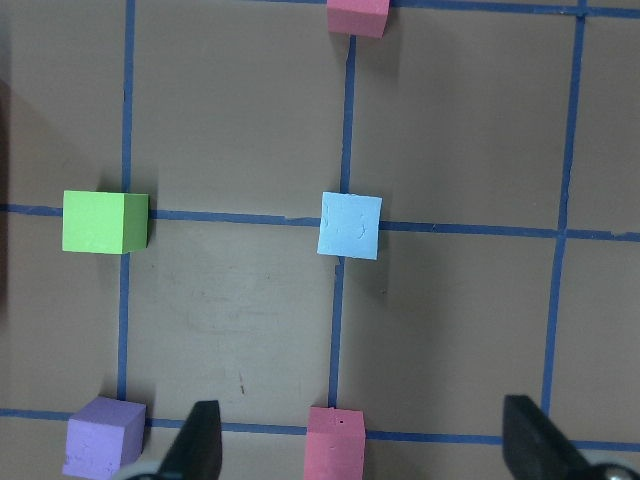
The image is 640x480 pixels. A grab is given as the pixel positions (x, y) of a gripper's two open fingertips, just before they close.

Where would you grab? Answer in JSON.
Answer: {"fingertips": [[105, 258], [112, 184]]}

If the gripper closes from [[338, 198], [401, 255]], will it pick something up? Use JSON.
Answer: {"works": false, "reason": "finger_hits_object"}

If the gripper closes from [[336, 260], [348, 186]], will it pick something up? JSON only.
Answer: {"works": true}

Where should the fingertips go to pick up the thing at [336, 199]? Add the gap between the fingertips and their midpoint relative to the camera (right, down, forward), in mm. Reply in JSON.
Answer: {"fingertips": [[312, 221], [385, 228]], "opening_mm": 78, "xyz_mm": [26, -15, 488]}

